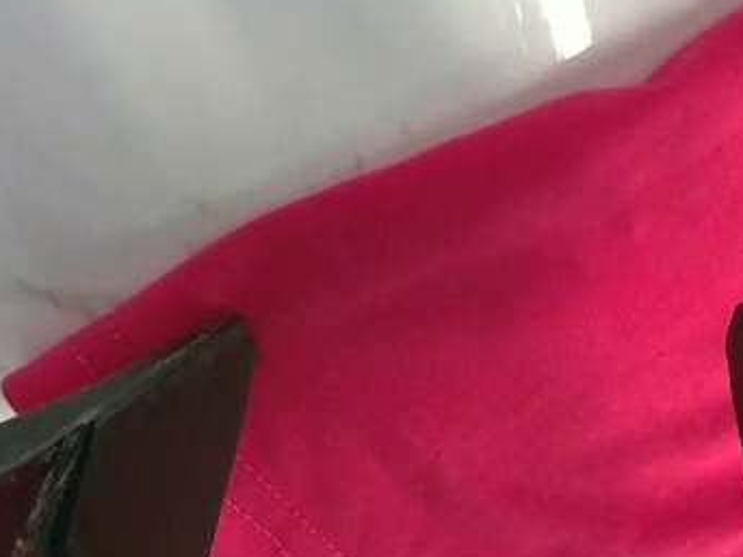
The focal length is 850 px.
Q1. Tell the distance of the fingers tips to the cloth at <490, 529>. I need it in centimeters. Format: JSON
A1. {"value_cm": 6.5}

